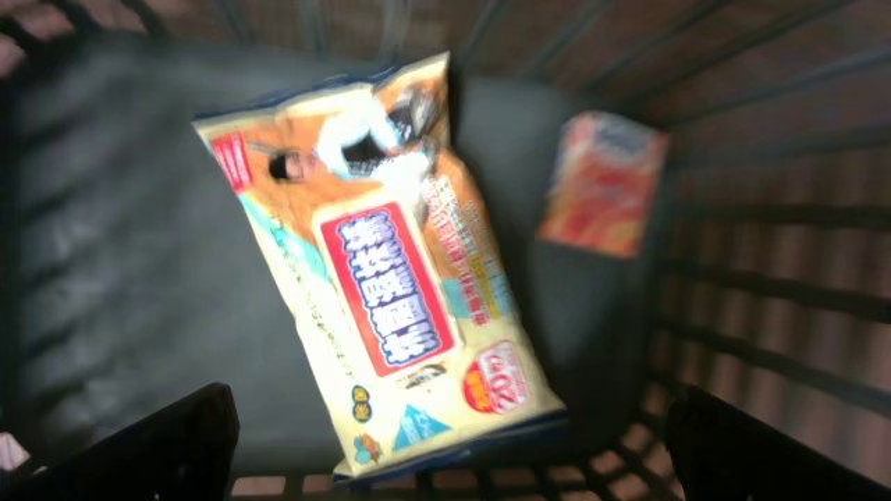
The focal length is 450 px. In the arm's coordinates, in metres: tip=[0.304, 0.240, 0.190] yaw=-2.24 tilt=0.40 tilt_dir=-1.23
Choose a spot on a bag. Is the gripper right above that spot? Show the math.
Bag: pixel (348, 176)
Going straight down, the gripper lands at: (390, 289)
Gap right in the picture ≈ -0.019 m
Gap up in the picture ≈ 0.055 m
Picture right, in the arm's axes = (cos(yaw), sin(yaw)) = (cos(-2.24), sin(-2.24)) = (-0.620, -0.784)
Picture up, in the arm's axes = (-sin(yaw), cos(yaw)) = (0.784, -0.620)
Move = gap right × picture right + gap up × picture up = -0.019 × (-0.620, -0.784) + 0.055 × (0.784, -0.620) = (0.055, -0.019) m
New position = tip + move = (0.304, 0.240) + (0.055, -0.019) = (0.359, 0.221) m
Length of the move = √(0.055² + (-0.019)²) = 0.058 m
Lined up (within 0.02 m)? 0.058 ≥ 0.02, so no
